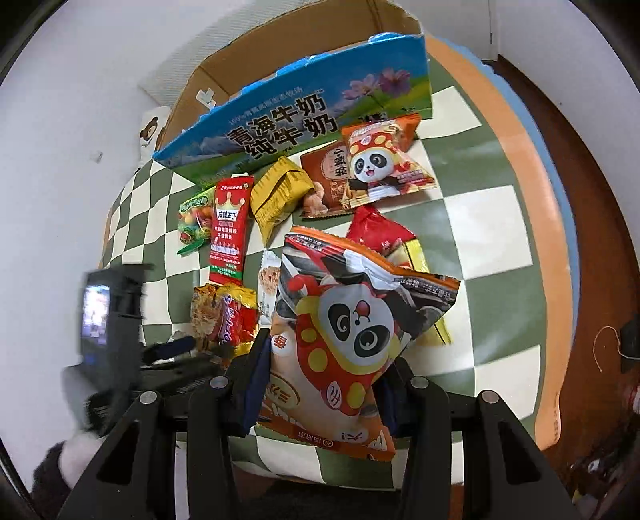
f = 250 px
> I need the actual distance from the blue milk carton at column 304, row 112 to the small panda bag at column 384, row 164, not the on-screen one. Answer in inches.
4 in
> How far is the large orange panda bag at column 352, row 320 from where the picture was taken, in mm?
87 mm
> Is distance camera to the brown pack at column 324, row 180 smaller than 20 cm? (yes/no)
no
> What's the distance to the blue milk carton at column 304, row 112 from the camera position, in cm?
22 cm
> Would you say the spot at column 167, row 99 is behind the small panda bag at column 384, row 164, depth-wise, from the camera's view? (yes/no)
yes
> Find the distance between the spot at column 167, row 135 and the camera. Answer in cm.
24 cm
